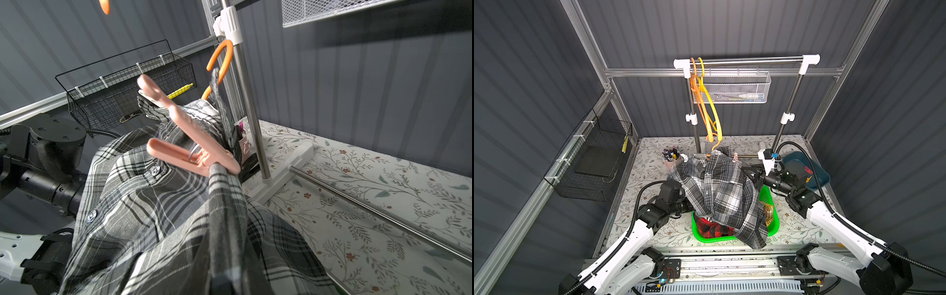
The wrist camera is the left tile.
Which one is farther, camera-wise: the pink clothespin at pixel 197,133 or the spot at 89,182? Tell me briefly.
Answer:
That's the spot at 89,182.
How far from the camera would you say the spot at 355,255 is? Tell me briefly.
Answer:
That's 304 mm.
What depth would a depth sensor at the camera report for the spot at 103,16? Tell me briefly.
Answer:
534 mm, roughly.
How far is the spot at 300,174 from me, looking through this camera? Tell me briefly.
Answer:
I'd say 441 mm.
Report the point-to-point distance between the pink clothespin at pixel 197,133 and the spot at 89,182. Tell me briefly.
Answer:
I get 196 mm.
